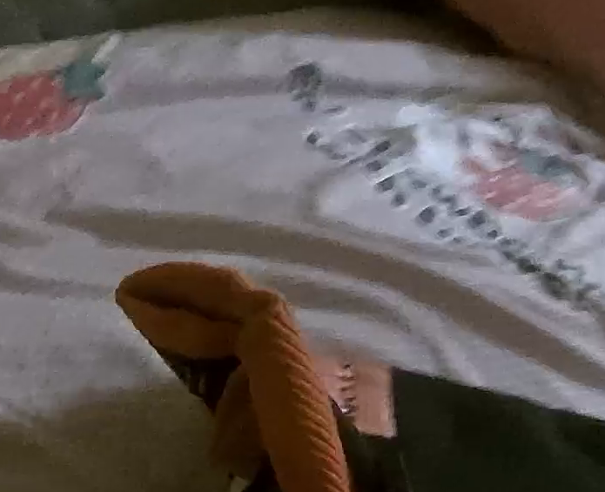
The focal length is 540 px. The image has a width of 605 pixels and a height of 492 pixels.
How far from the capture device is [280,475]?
0.303ft

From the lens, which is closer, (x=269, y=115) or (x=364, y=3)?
(x=269, y=115)

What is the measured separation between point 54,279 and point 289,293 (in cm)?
9.1

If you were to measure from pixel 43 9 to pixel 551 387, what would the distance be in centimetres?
38.6

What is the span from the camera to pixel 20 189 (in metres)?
0.213

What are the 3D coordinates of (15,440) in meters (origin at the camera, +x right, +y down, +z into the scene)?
(-0.084, 0.052, 0.131)

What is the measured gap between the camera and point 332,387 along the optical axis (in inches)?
7.21

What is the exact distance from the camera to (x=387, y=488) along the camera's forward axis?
9.3 cm

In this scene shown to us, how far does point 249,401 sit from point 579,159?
39.1cm

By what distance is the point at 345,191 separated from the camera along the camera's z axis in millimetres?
271

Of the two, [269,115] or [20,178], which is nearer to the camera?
[20,178]

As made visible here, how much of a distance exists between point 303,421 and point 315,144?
8.71 inches

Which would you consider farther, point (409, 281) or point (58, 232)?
point (409, 281)

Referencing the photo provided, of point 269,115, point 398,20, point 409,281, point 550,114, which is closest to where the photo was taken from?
point 409,281

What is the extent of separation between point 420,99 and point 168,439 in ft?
0.976

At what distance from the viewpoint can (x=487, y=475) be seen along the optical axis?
0.172 metres

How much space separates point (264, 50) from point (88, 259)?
0.169 m

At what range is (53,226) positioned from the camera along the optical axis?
206mm

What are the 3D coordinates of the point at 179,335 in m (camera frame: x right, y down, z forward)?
(-0.027, 0.019, 0.115)

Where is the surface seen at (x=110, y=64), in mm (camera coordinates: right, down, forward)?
(-97, -96, 252)

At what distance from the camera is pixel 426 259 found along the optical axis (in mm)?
247

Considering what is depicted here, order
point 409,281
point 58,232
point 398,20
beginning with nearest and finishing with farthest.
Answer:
point 58,232, point 409,281, point 398,20

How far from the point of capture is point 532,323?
0.237 m
